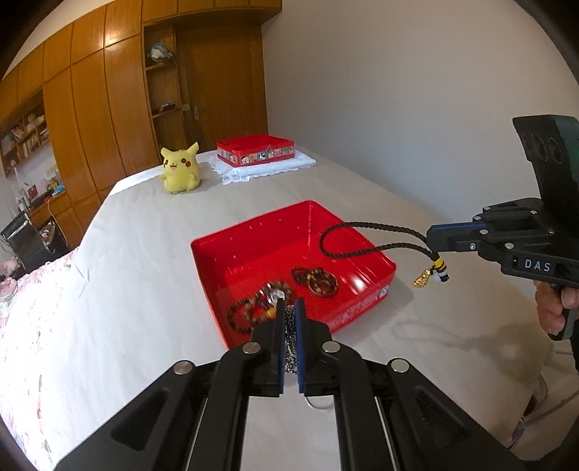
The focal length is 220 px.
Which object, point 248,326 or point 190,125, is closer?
point 248,326

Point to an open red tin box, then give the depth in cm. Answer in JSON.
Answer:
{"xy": [356, 314], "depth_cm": 29.0}

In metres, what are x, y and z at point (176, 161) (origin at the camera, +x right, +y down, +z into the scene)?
(-0.342, -0.257, 0.576)

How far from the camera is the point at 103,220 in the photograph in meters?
0.56

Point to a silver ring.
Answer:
(316, 402)

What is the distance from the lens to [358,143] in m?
1.34

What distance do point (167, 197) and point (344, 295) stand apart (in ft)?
2.02

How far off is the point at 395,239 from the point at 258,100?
2650mm

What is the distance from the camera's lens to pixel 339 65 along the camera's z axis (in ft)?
3.66

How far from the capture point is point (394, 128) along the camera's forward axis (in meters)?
1.02

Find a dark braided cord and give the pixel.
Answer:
[352,224]

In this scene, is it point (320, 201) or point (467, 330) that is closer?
point (467, 330)

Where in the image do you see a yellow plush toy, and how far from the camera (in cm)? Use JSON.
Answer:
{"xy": [179, 168], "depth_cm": 58.7}

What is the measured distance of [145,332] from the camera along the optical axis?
281mm

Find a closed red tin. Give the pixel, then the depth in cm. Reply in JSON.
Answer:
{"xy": [255, 150], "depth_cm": 72.1}

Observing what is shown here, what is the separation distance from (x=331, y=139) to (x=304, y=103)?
485mm

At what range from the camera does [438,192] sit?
932mm

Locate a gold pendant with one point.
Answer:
(421,280)

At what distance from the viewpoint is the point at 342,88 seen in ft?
4.00

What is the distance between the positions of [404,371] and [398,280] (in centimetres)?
32.8

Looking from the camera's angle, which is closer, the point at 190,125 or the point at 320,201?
the point at 320,201

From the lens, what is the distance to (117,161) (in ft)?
4.83

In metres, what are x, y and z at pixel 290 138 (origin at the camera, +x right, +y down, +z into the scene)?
(0.015, -1.136, 2.144)
